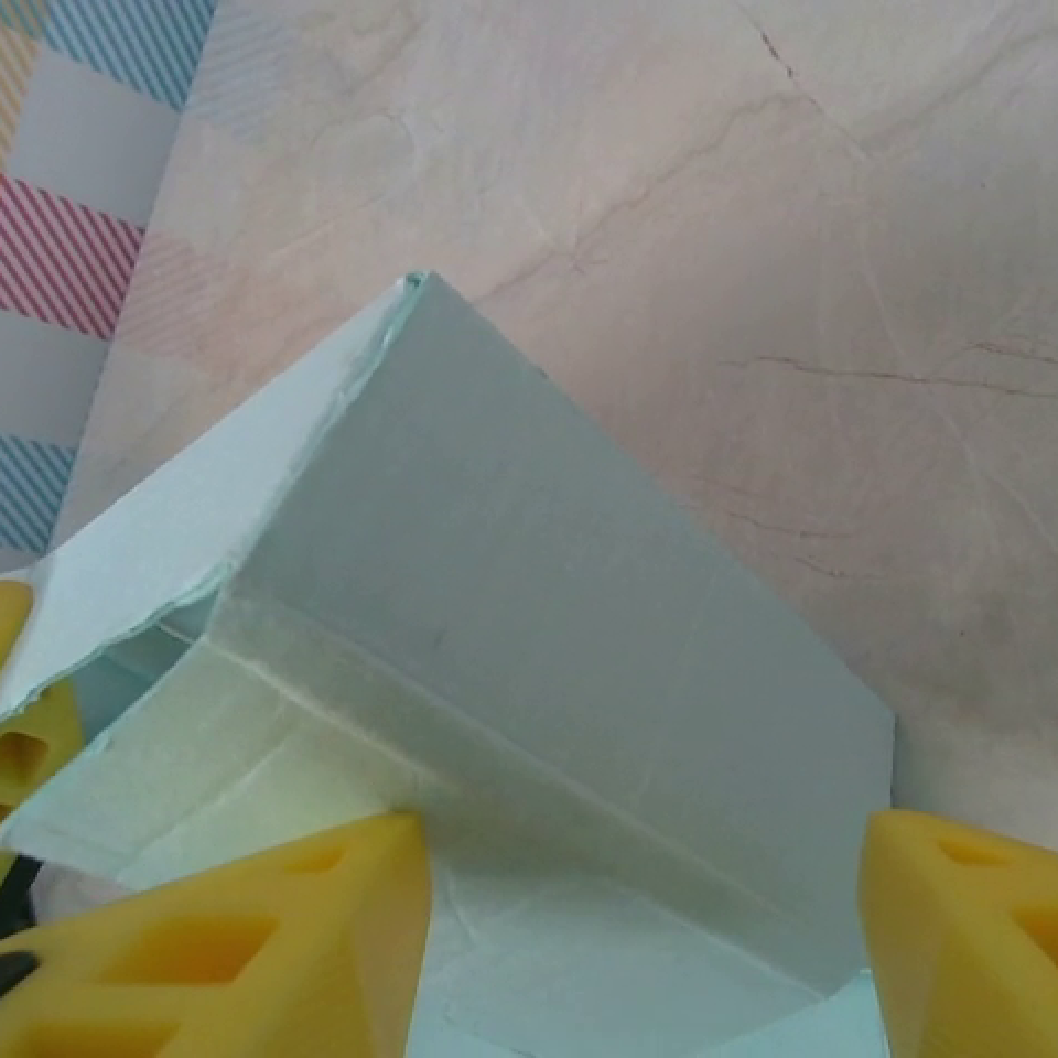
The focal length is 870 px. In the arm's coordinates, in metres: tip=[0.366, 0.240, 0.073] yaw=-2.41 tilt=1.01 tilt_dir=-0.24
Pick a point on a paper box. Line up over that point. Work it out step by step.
Paper box: at (549, 640)
Going straight down, the gripper lands at: (650, 857)
Gap right in the image ≈ -0.001 m
Gap up in the image ≈ 0.023 m
Image right, in the arm's axes = (cos(yaw), sin(yaw)) = (cos(-2.41), sin(-2.41)) = (-0.744, -0.668)
Image up, in the arm's axes = (-sin(yaw), cos(yaw)) = (0.668, -0.744)
Move = gap right · image right + gap up · image up = -0.001 · (-0.744, -0.668) + 0.023 · (0.668, -0.744) = (0.016, -0.016) m
Target = tip + move = (0.366, 0.240) + (0.016, -0.016) = (0.382, 0.224) m
Distance to move = √(0.016² + (-0.016)²) = 0.023 m
Lined up before moving (within 0.02 m)? 0.023 ≥ 0.02, so no
